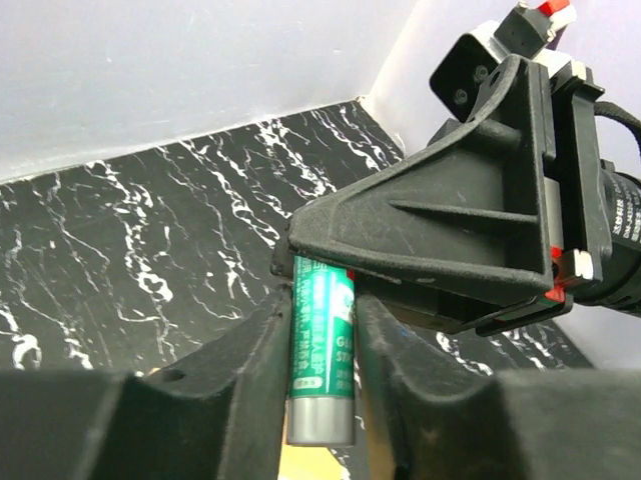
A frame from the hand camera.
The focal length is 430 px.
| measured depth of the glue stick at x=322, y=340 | 4.8 in |
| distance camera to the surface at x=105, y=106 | 19.5 in |
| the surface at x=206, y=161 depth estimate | 23.9 in |
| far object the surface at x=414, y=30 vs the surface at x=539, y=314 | The surface at x=414, y=30 |
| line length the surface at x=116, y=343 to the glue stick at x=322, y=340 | 14.5 in |
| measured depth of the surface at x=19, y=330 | 15.6 in |
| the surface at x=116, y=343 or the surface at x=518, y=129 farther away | The surface at x=116, y=343 |
